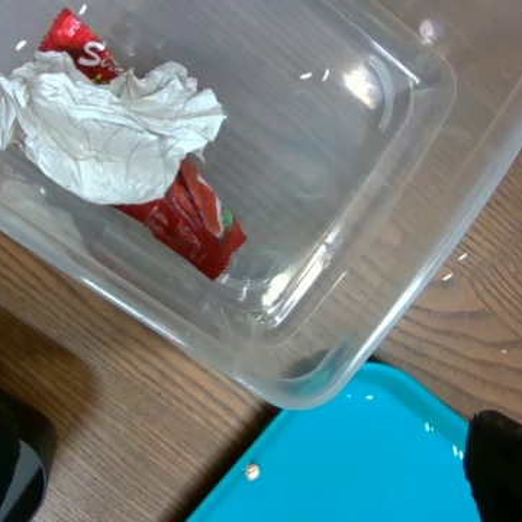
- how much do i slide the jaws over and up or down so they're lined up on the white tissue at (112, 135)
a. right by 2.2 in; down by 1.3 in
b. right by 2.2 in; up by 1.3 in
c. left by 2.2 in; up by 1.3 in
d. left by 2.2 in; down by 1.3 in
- c
